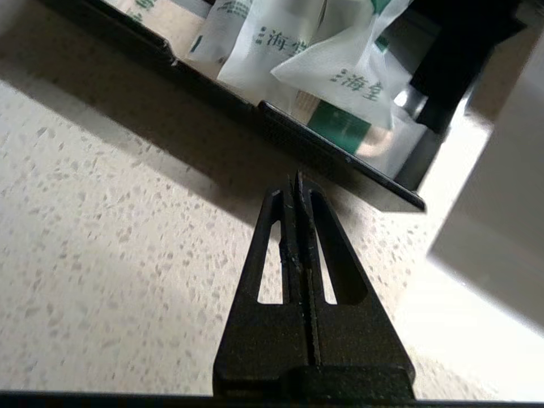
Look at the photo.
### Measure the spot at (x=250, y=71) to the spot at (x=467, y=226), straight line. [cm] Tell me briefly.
Close to 30.3 centimeters.

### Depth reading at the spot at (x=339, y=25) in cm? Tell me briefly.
The depth is 16.7 centimeters.

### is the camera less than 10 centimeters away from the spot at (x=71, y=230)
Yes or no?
no

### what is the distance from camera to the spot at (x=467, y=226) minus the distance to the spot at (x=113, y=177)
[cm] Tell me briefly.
I'd say 17.9 centimeters.

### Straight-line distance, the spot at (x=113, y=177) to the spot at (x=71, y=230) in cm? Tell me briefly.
About 3.5 centimeters.

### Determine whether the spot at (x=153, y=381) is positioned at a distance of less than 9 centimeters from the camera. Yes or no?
no

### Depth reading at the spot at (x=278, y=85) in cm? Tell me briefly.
I'd estimate 16.8 centimeters.

